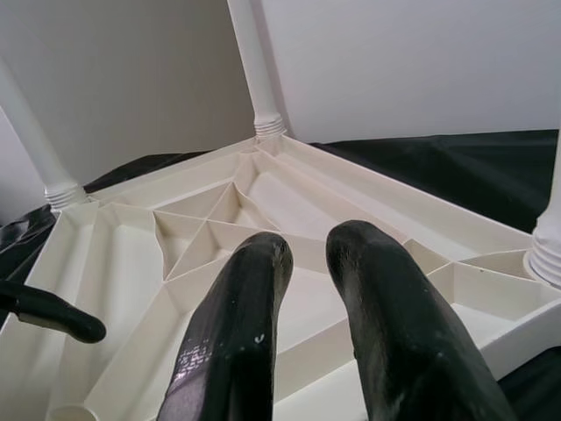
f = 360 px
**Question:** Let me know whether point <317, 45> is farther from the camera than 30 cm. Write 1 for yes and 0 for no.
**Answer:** 1

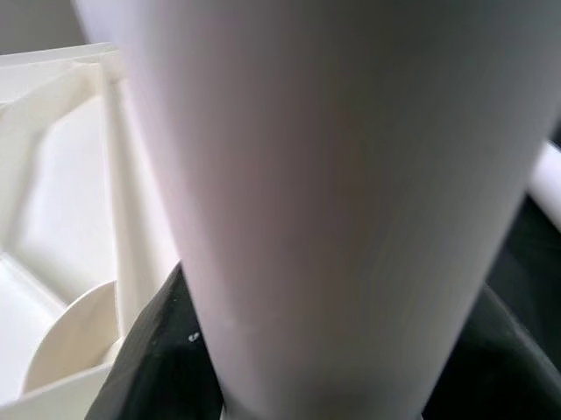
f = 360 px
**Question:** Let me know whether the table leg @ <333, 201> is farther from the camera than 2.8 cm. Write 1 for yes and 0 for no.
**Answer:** 1

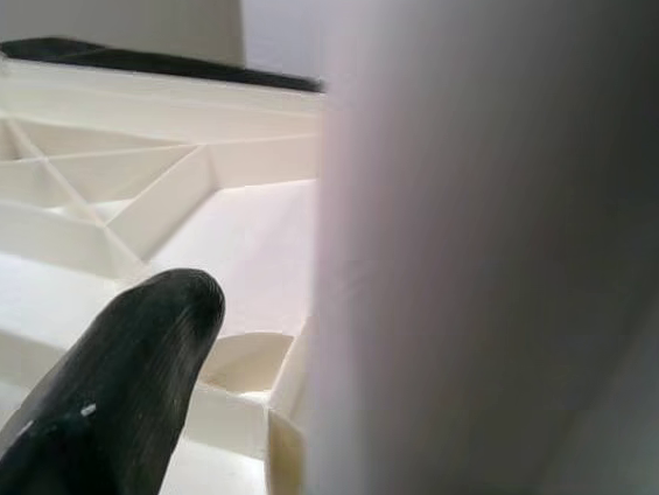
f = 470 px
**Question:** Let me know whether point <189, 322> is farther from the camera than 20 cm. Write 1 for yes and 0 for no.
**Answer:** 0

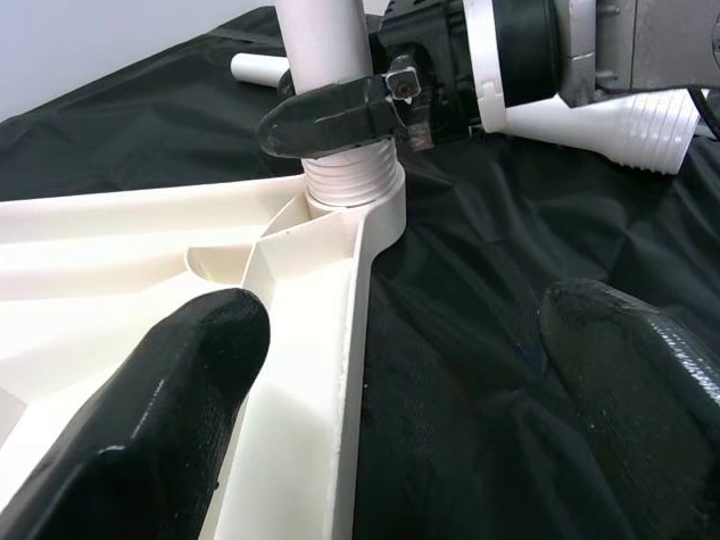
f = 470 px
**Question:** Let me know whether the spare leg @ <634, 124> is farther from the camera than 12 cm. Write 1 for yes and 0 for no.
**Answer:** 1

